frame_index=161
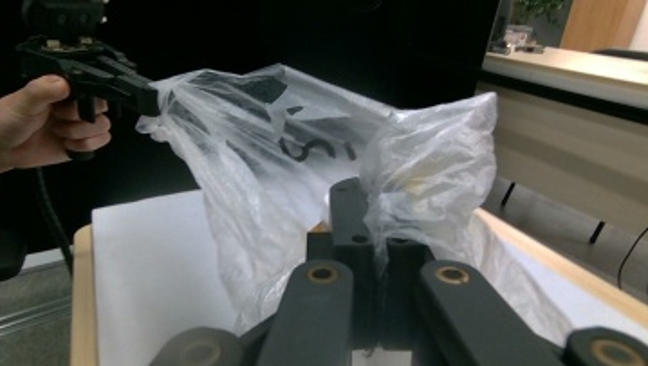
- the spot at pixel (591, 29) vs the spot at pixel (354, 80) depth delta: 1.83 metres
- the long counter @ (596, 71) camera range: 1.39 metres
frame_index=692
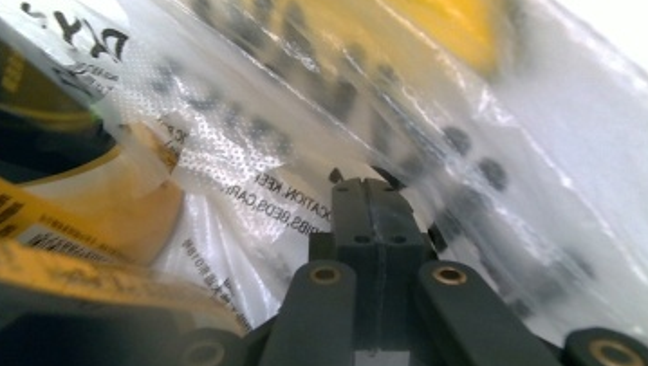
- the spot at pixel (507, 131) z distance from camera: 0.12 metres
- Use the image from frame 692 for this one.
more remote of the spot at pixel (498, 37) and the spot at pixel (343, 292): the spot at pixel (498, 37)
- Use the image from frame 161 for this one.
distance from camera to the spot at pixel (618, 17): 3.28 metres
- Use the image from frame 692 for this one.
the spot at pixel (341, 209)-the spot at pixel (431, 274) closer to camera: the spot at pixel (431, 274)
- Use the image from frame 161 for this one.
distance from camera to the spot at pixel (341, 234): 0.09 metres
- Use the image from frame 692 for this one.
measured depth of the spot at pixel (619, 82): 0.11 metres
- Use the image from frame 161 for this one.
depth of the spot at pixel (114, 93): 0.32 metres
